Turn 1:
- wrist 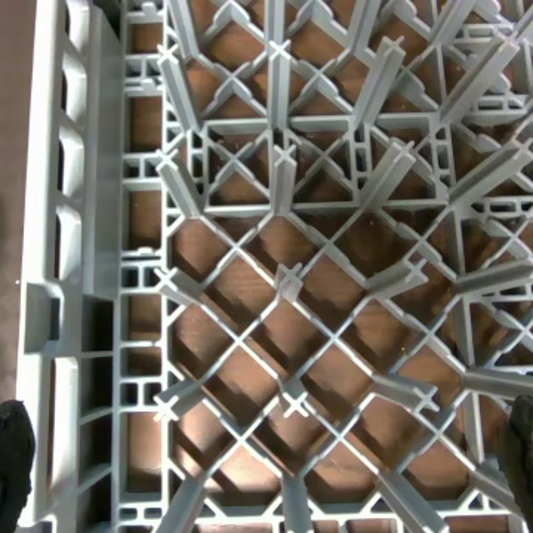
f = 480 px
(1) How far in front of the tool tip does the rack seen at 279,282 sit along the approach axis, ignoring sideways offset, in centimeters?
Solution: 17.1 cm or so.
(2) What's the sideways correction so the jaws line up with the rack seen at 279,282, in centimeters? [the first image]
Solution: Probably 1.0 cm right.
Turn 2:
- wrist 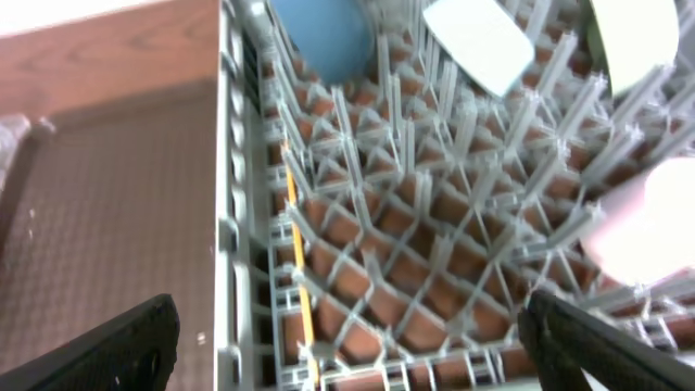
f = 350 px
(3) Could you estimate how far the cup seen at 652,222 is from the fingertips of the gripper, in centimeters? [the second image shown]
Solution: It measures 25.2 cm.
